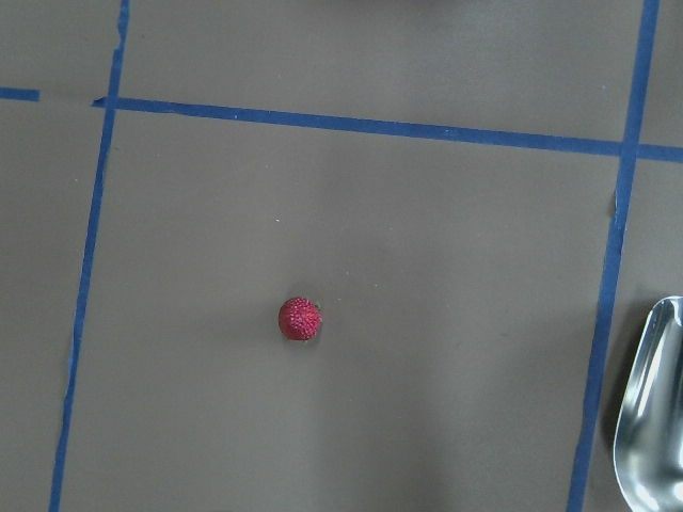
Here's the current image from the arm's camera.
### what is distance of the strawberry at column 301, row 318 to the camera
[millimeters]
352mm

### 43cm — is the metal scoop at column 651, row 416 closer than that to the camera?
Yep

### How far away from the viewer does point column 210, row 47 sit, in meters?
0.396m

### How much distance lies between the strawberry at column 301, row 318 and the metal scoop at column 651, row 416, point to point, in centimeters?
24.0cm

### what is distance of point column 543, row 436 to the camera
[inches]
13.5in

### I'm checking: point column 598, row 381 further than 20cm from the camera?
Yep

